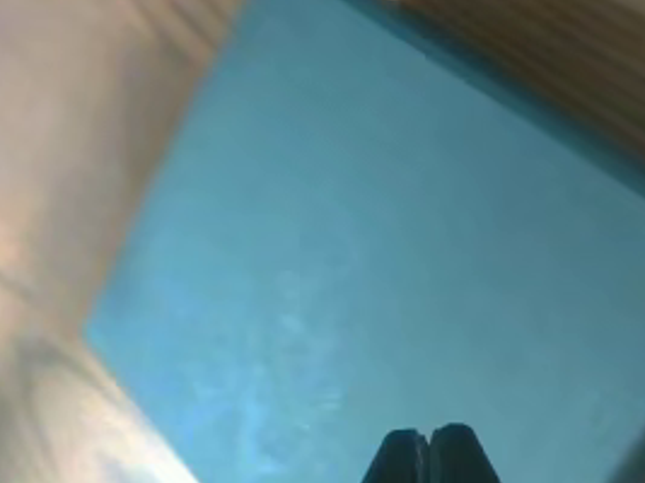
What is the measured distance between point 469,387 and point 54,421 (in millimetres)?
340

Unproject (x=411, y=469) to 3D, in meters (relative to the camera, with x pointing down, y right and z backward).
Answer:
(0.024, 0.010, -0.084)

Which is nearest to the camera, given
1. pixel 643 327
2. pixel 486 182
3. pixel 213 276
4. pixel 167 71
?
pixel 643 327

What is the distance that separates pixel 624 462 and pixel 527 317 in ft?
0.15

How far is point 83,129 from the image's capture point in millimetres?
482

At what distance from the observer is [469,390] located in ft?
0.75

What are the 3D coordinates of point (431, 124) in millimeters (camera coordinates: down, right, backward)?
(-36, 34, -239)

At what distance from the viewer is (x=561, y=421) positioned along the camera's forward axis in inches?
8.34

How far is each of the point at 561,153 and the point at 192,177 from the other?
147 millimetres

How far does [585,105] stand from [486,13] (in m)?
0.06

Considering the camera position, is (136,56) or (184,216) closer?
(184,216)

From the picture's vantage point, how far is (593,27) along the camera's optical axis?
0.949 feet

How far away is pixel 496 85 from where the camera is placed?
0.757ft

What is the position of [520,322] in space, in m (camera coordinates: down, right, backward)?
(0.023, 0.057, -0.220)

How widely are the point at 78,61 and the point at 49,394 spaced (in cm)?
20.1

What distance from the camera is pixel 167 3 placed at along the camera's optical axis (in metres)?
0.44

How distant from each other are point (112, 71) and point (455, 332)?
309 millimetres

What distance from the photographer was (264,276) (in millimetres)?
280

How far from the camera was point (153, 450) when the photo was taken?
0.44 m

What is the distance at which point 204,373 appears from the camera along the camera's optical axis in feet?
0.98

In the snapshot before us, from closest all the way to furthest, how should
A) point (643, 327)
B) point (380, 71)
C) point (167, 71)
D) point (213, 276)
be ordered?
point (643, 327) < point (380, 71) < point (213, 276) < point (167, 71)

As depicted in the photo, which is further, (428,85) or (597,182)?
(428,85)

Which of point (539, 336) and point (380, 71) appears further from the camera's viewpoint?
point (380, 71)
